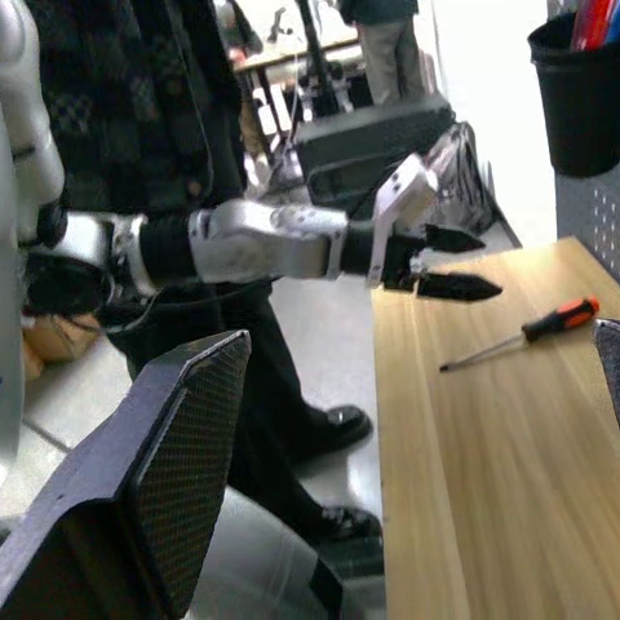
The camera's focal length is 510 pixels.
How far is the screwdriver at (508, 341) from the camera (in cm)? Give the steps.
Physical span ≈ 18.2 cm
Edge pixels: (440, 371), (598, 303)
Span in pixels = √((598 - 440)² + (371 - 303)²) = 172 px
Distance from the camera = focal length × physical span / span in pixels = 510 × 18.2 / 172 = 54.0 cm
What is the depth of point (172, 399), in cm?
7.0
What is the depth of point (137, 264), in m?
0.417
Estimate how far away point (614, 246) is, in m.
0.582
